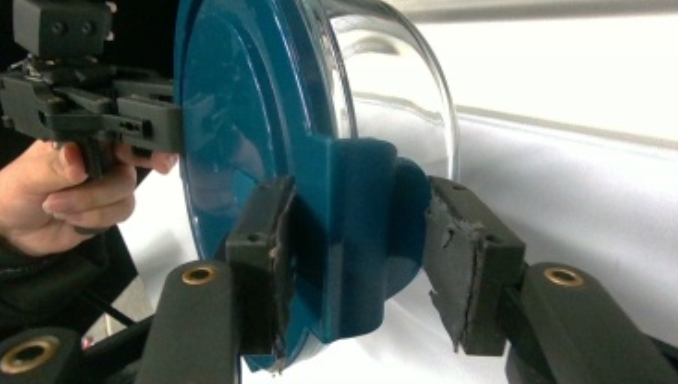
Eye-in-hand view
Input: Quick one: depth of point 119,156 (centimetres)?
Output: About 24.9 cm
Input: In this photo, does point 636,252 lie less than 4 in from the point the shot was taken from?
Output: No
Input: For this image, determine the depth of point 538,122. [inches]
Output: About 9.3 in
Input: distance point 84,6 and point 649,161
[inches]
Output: About 12.3 in
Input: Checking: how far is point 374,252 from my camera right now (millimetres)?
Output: About 89 mm
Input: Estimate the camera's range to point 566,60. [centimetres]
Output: About 24.3 cm
